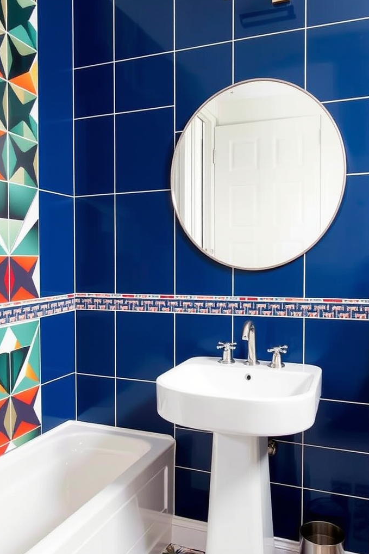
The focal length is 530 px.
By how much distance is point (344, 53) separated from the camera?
204 cm

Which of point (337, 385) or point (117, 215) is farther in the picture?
point (117, 215)

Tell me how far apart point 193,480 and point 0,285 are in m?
1.15

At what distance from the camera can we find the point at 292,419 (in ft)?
5.17

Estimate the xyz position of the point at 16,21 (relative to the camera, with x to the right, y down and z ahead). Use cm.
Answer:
(-66, -100, 218)

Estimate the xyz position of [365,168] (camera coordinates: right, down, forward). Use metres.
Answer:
(0.67, -0.40, 2.00)

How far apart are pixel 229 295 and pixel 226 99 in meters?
0.79

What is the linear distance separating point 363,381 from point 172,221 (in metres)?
1.01

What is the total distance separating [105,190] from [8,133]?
1.60 ft

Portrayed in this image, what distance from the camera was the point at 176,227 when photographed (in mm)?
2291

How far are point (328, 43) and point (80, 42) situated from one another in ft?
3.68

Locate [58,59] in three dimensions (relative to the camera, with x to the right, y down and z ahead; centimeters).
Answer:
(-55, -95, 243)

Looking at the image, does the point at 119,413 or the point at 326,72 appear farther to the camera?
the point at 119,413

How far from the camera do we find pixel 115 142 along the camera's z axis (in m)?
2.42

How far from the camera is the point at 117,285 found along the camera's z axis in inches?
95.4

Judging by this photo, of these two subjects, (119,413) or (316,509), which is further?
(119,413)

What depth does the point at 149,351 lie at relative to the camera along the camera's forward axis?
2.35 m

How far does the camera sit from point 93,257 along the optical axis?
248cm

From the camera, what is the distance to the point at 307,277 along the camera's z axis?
6.83 feet

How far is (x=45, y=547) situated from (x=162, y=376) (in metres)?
0.65

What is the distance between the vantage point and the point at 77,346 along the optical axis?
253 centimetres
